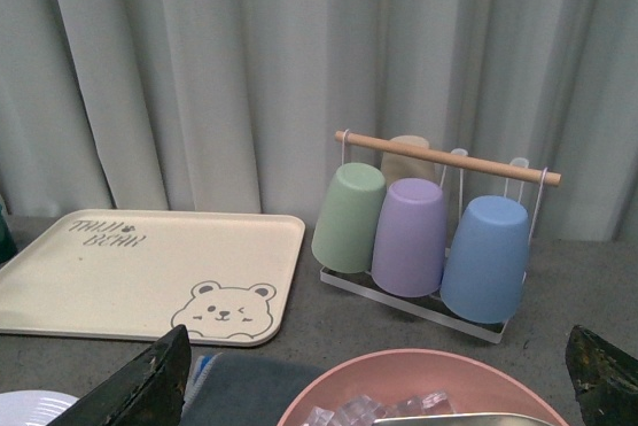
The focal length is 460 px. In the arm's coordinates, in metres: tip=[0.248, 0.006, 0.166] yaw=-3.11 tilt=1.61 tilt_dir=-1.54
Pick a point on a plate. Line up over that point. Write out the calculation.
Plate: pixel (1, 420)
Where the gripper would land: below the picture
Gap right in the picture ≈ -0.297 m
Gap up in the picture ≈ 0.185 m
Picture right, in the arm's axes = (cos(yaw), sin(yaw)) = (cos(-3.11), sin(-3.11)) = (-1.000, -0.032)
Picture up, in the arm's axes = (-sin(yaw), cos(yaw)) = (0.032, -1.000)
Move = gap right × picture right + gap up × picture up = -0.297 × (-1.000, -0.032) + 0.185 × (0.032, -1.000) = (0.303, -0.175) m
Target = tip + move = (0.248, 0.006) + (0.303, -0.175) = (0.551, -0.169) m
Distance to move = √(0.303² + (-0.175)²) = 0.350 m
Already lined up (within 0.02 m)? 0.350 ≥ 0.02, so no
